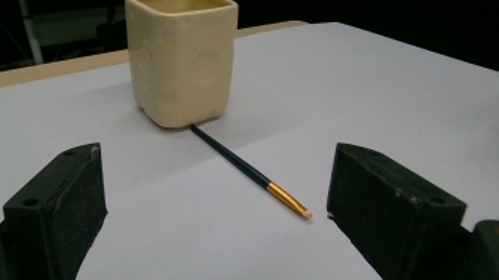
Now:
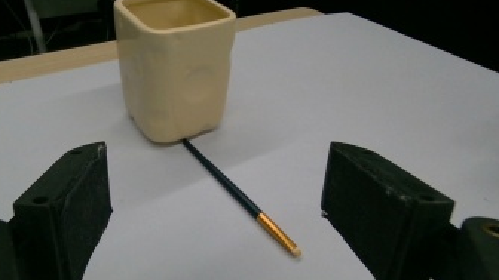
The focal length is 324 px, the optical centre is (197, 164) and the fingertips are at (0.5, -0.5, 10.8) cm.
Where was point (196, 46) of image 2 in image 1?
[203, 30]
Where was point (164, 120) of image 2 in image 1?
[173, 103]
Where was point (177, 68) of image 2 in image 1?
[186, 51]
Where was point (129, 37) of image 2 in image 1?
[141, 27]
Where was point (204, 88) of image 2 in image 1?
[210, 72]
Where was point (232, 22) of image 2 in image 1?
[235, 11]
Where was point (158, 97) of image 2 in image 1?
[168, 80]
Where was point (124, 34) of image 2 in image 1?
[135, 25]
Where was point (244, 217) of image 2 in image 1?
[253, 189]
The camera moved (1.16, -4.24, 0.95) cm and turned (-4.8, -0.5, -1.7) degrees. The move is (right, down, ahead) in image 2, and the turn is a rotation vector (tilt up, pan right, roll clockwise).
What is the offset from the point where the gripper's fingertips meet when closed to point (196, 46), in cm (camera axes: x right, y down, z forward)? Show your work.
Match in image 1: (203, 30)
Lens distortion: small
Corrected for the turn = (203, 30) rotated by (4.8, 0.5, 1.7) degrees = (211, -3)
Shift in y = -3 - 46 = -49 px
Pixels from centre = -3 - 164 = -167 px
Depth = (focal length * move down - pixels from centre * move ahead) / shift = (324 * (-4.24) - (-167) * 0.95) / (-49) = (-1373.76 - (-158.65)) / (-49) = -1215.11 / (-49) = 24.8 cm
Right of the camera = (x - centre x) * depth / focal length = (196 - 197) * 24.8 / 324 = -0.1 cm
Down from the camera = (y - centre y) * depth / focal length = (46 - 164) * 24.8 / 324 = -9.0 cm
Offset = (right, down, depth) - fingertips = (-0.1, -9.0, 24.8) - (0.5, -0.5, 10.8) = (-0.6, -8.5, 14.0) cm
Between the fingers? no
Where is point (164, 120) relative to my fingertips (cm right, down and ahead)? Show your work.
Match in image 1: (173, 103)
Lens distortion: small
Corrected for the turn = (173, 103) rotated by (4.8, 0.5, 1.7) degrees = (178, 74)
Shift in y = 74 - 120 = -46 px
Pixels from centre = 74 - 164 = -90 px
Depth = (focal length * move down - pixels from centre * move ahead) / shift = (324 * (-4.24) - (-90) * 0.95) / (-46) = (-1373.76 - (-85.5)) / (-46) = -1288.26 / (-46) = 28.0 cm
Right of the camera = (x - centre x) * depth / focal length = (164 - 197) * 28.0 / 324 = -2.9 cm
Down from the camera = (y - centre y) * depth / focal length = (120 - 164) * 28.0 / 324 = -3.8 cm
Offset = (right, down, depth) - fingertips = (-2.9, -3.8, 28.0) - (0.5, -0.5, 10.8) = (-3.4, -3.3, 17.2) cm
Between the fingers? no
